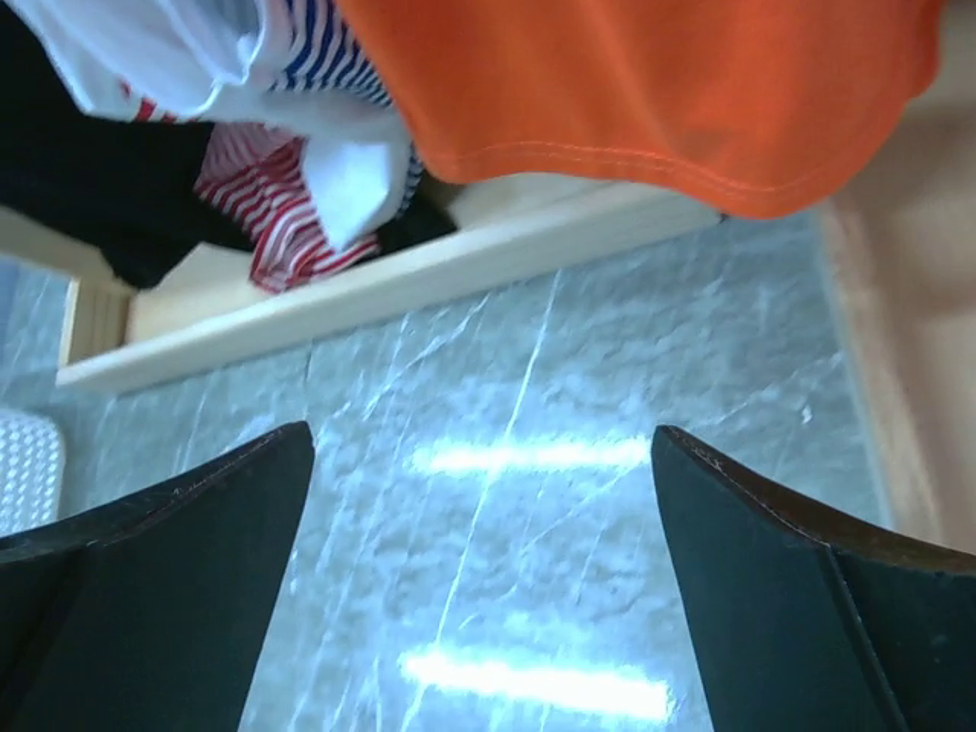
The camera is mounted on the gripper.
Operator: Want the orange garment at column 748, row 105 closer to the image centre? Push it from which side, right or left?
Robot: right
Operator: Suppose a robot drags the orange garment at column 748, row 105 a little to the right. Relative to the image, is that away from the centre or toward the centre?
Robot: away from the centre
